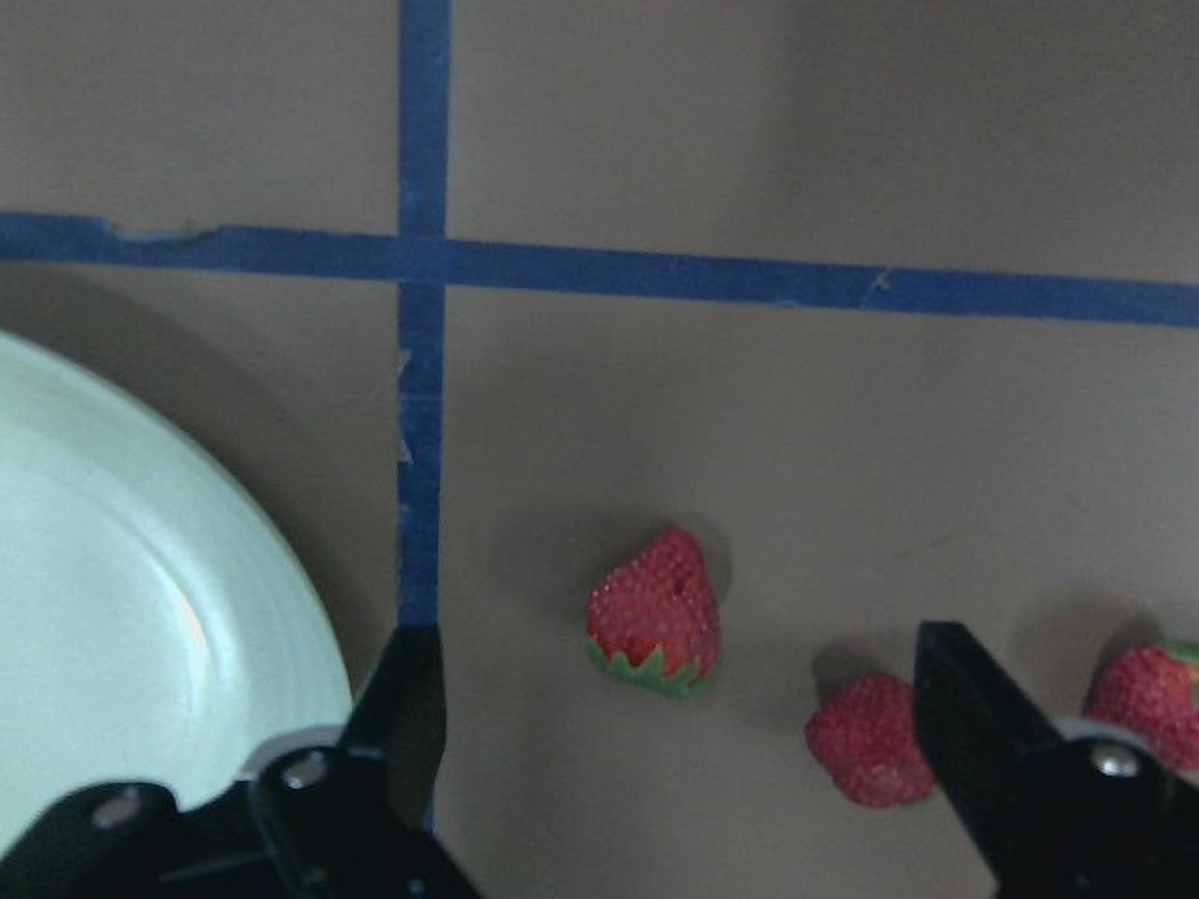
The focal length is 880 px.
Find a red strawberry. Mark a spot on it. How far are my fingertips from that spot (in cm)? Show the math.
Where the fingertips would meet: at (677, 659), depth ≈ 15.9 cm
Red strawberry: at (651, 613), depth ≈ 19.2 cm
Forward = object depth - fingertip depth = 19.2 - 15.9 = 3.3 cm
Right of the fingertips ≈ -0.4 cm
Down from the fingertips ≈ -0.2 cm
Straight-line distance = sqrt(forward^2 + right^2 + down^2) = sqrt(3.3^2 + (-0.4)^2 + (-0.2)^2) = 3.3 cm
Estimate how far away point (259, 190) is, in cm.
17.7
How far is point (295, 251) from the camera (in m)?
0.181
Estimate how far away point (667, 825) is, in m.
0.243
